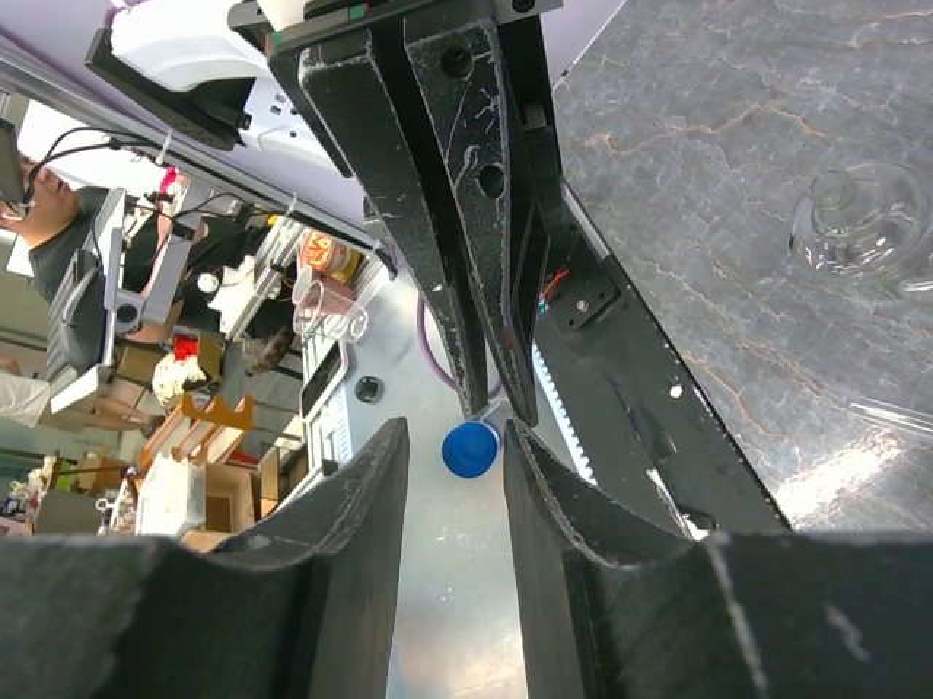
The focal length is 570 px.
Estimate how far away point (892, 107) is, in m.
0.394
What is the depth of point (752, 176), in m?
0.463
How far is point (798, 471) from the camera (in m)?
0.372
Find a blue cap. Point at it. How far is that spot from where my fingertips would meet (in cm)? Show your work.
Where the fingertips would meet: pixel (456, 430), depth ~ 14.9 cm
Blue cap: pixel (470, 449), depth ~ 13.7 cm
Forward = object depth - fingertip depth = 13.7 - 14.9 = -1.2 cm
Right of the fingertips ~ 0.3 cm
Down from the fingertips ~ 0.3 cm
Distance = sqrt(forward**2 + right**2 + down**2) = sqrt((-1.2)**2 + 0.3**2 + 0.3**2) = 1.3 cm
